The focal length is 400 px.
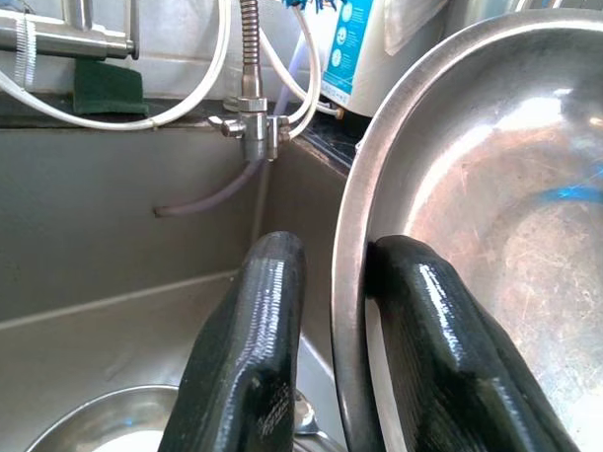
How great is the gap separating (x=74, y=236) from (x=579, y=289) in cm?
42.2

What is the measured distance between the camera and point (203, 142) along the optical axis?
0.423 metres

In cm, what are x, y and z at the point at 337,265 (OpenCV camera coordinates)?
(0.8, 0.9, 8.7)

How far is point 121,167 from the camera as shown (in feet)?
1.279

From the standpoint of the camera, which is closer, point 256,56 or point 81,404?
point 256,56

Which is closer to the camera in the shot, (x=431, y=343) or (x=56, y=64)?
(x=431, y=343)

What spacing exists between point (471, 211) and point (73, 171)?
36.2 cm

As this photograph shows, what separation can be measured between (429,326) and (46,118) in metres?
0.381

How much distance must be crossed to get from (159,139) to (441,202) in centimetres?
33.9

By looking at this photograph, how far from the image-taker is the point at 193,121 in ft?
1.344

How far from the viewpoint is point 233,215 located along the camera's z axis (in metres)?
0.495

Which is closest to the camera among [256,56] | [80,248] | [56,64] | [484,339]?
[484,339]

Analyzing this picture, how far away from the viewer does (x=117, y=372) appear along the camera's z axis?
0.394 meters

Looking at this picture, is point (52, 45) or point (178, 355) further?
point (178, 355)

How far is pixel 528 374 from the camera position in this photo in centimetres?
6.0

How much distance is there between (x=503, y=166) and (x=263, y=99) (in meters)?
0.222

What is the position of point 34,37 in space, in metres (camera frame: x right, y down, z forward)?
(-0.199, -0.141, 0.293)

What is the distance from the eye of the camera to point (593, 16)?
130mm

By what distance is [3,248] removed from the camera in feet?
1.207

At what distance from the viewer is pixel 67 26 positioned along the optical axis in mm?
320

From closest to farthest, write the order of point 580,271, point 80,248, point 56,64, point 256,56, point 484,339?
1. point 484,339
2. point 580,271
3. point 256,56
4. point 56,64
5. point 80,248

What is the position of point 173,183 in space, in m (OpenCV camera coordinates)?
(-0.139, -0.047, 0.429)

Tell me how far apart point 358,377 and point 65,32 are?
0.367 metres
